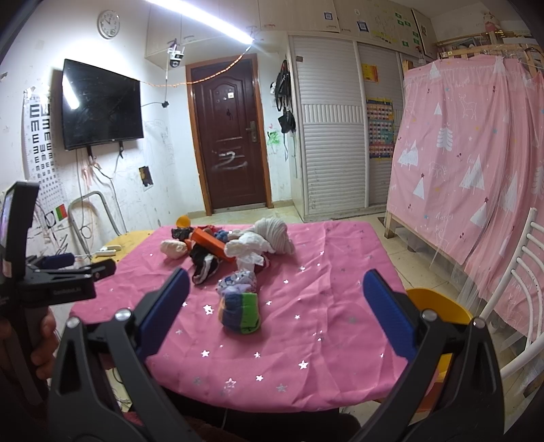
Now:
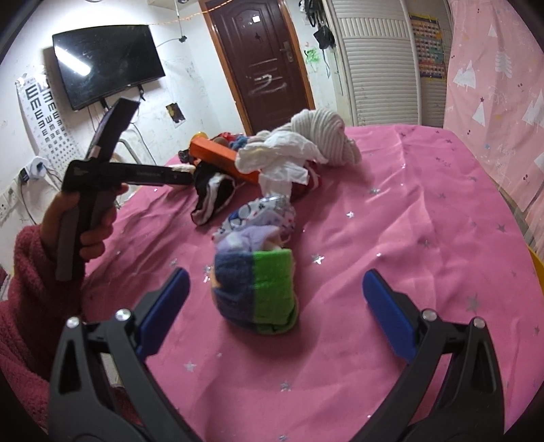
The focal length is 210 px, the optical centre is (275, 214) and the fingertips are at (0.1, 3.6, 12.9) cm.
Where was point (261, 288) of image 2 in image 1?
[245, 307]
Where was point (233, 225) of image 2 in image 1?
[227, 283]
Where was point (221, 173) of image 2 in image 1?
[211, 254]
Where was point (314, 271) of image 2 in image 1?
[266, 308]
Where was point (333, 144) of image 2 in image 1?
[278, 242]
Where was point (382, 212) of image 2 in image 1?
[304, 280]
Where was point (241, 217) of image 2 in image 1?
[232, 280]
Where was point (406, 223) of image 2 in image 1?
[316, 285]
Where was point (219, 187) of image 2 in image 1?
[211, 263]
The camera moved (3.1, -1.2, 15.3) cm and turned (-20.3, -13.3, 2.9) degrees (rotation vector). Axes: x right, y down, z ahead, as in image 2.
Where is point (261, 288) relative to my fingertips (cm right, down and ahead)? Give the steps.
Same point in image 1: (245, 307)
Lens distortion: too large to triangulate
Depth: about 9.7 cm
Right of the camera: about -0.7 cm
Down from the camera: about 3.6 cm
Offset = (right, down, depth) - fingertips = (-0.7, 3.6, 9.7) - (0.1, 3.6, 12.9) = (-0.8, 0.0, -3.2) cm
Between the fingers? maybe
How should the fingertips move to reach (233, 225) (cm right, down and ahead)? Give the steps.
Same point in image 1: (227, 283)
Lens distortion: too large to triangulate
Depth: about 13.3 cm
Right of the camera = (x - centre x) * depth / focal length = (233 - 275) * 13.3 / 210 = -2.7 cm
Down from the camera = (y - centre y) * depth / focal length = (225 - 214) * 13.3 / 210 = 0.7 cm
Offset = (right, down, depth) - fingertips = (-2.7, 0.7, 13.3) - (0.1, 3.6, 12.9) = (-2.8, -2.9, 0.4) cm
Between the fingers? no
